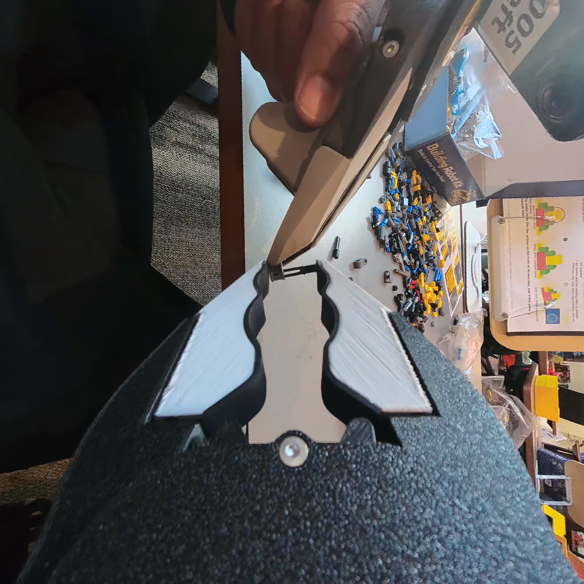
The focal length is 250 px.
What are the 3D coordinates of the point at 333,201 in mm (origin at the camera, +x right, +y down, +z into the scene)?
(20, -44, 121)

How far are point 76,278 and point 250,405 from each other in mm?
184

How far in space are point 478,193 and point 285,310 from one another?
46.2 centimetres

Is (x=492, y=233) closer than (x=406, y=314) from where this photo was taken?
No

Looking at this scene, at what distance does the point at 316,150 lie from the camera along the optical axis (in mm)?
116

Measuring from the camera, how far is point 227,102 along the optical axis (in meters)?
0.18

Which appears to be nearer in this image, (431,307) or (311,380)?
(311,380)

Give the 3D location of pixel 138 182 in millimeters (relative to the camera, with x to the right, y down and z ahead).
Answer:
(-205, -147, 342)

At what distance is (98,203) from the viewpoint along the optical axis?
0.29 m

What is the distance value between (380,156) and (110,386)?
0.25 meters

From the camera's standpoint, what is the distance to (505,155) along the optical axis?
0.47m

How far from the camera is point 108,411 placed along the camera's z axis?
2.50 inches

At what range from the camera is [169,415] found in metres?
0.06

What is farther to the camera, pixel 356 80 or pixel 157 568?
pixel 356 80

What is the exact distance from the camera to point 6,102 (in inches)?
7.77

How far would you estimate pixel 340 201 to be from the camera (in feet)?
0.47

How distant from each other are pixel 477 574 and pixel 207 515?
0.04m

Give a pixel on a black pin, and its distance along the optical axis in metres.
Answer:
(289, 273), 0.153 metres
